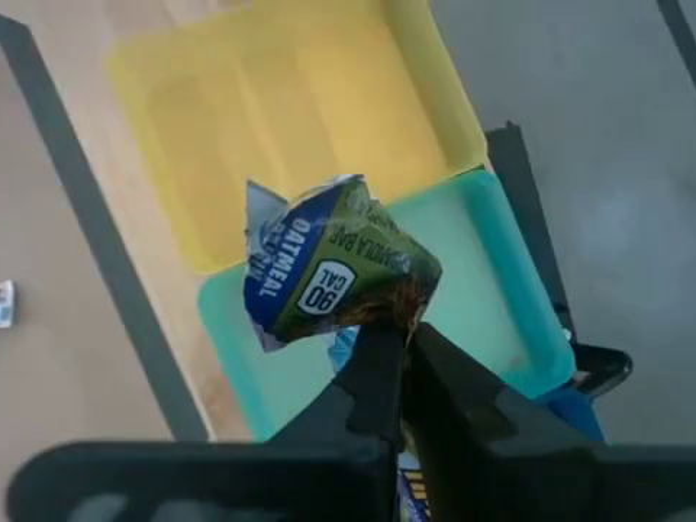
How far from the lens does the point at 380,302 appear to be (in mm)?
99

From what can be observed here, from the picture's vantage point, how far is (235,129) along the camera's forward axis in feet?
1.38

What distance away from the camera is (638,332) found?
134.5 centimetres

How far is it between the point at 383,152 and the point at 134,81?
221 millimetres

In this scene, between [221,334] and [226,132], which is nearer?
[221,334]

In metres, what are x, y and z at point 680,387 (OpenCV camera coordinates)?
(0.984, 0.375, 1.346)

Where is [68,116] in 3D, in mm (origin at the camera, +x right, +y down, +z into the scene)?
(-241, -124, 401)

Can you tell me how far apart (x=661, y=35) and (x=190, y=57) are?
164.2cm

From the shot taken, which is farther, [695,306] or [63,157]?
[695,306]

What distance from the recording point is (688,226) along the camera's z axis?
1.39m

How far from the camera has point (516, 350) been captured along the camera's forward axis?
0.44 meters

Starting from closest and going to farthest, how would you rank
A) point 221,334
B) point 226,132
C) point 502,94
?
point 221,334, point 226,132, point 502,94

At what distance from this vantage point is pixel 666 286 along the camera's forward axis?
4.485 ft

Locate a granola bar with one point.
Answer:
[326,264]

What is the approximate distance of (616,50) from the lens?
141.5 centimetres

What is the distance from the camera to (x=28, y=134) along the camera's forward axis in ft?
1.30

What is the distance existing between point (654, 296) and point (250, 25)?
1.42 m

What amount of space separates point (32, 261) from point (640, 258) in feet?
4.91
